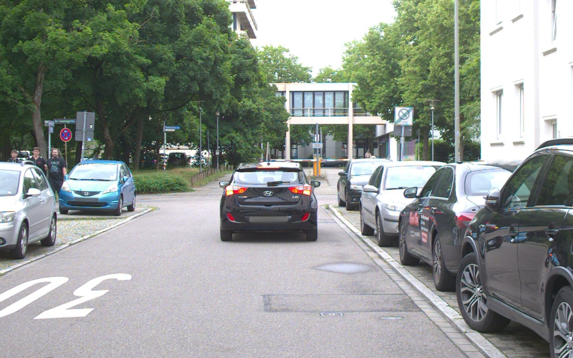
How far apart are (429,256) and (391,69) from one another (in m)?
59.1

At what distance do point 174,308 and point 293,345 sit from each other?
7.68 ft

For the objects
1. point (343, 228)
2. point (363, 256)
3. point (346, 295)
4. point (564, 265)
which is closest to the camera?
point (564, 265)

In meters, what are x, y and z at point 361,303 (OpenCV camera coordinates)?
(0.78, 1.28, 11.12)

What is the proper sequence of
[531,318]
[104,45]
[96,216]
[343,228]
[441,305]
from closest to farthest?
[531,318]
[441,305]
[343,228]
[96,216]
[104,45]

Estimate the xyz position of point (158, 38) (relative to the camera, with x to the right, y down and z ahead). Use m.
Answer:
(-6.29, -6.89, 52.83)

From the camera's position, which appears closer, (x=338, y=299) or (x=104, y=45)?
(x=338, y=299)

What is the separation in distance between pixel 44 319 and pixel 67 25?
3966 cm

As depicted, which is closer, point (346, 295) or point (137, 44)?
point (346, 295)

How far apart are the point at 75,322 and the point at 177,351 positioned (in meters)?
2.05

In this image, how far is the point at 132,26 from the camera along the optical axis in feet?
169

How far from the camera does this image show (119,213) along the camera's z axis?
29.6 metres

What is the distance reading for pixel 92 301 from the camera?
11.7 metres

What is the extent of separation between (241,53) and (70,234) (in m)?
36.8

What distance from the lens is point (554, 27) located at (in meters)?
24.8

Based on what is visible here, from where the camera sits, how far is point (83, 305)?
37.3 feet

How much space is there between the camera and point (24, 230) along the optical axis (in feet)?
56.6

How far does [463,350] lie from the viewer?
859 centimetres

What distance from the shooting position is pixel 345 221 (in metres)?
25.4

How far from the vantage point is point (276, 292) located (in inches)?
478

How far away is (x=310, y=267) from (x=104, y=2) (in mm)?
44829

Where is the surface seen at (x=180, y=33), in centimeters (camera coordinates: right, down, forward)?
(-540, -731, 5434)

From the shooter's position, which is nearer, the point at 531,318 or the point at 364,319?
the point at 531,318
